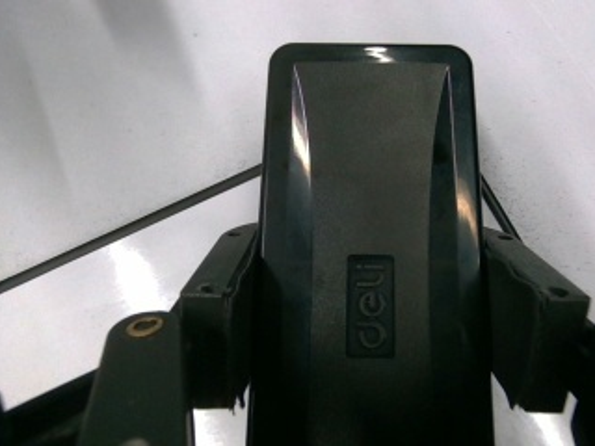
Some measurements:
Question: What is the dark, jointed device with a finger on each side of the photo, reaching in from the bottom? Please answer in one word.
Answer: Gripper

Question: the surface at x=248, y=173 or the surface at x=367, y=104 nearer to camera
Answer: surface at x=367, y=104

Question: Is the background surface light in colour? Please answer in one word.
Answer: Yes

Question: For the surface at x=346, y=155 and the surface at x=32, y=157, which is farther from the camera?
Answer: surface at x=32, y=157

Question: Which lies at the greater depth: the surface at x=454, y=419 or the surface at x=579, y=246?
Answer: surface at x=579, y=246

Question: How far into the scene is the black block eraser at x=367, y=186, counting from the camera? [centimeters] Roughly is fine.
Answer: 8

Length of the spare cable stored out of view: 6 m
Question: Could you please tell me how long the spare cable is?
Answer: It is 6 m long.

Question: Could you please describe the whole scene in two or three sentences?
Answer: A glossy black rectangular object with a raised brand name sits between two dark gripper fingers. Behind it is a pale, shiny surface with soft reflections, and a thin dark line runs across it on either side of the object.

